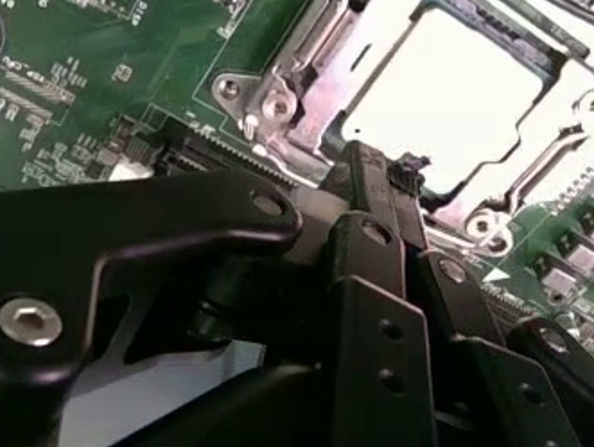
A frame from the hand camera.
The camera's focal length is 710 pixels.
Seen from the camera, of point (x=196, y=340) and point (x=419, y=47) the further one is point (x=419, y=47).
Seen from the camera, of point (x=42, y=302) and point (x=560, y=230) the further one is point (x=560, y=230).
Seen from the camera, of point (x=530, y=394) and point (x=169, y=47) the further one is point (x=169, y=47).
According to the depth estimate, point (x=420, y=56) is 17.5 centimeters from the camera.
